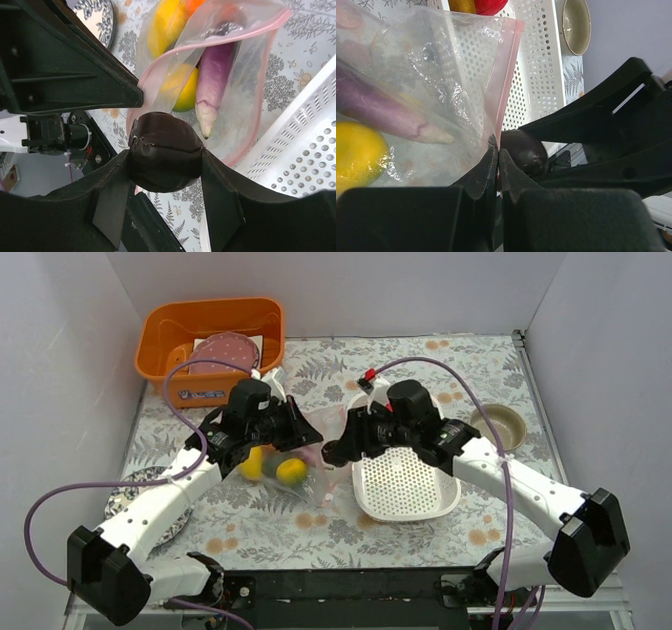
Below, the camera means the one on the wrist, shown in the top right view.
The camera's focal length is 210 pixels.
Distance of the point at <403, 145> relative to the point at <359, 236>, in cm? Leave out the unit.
29.9
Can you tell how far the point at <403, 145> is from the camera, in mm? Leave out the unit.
302
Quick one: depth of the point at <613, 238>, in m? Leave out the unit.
0.029
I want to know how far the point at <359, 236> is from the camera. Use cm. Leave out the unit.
2.9
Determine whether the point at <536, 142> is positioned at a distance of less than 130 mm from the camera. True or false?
False.
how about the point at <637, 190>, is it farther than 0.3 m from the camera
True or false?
False.
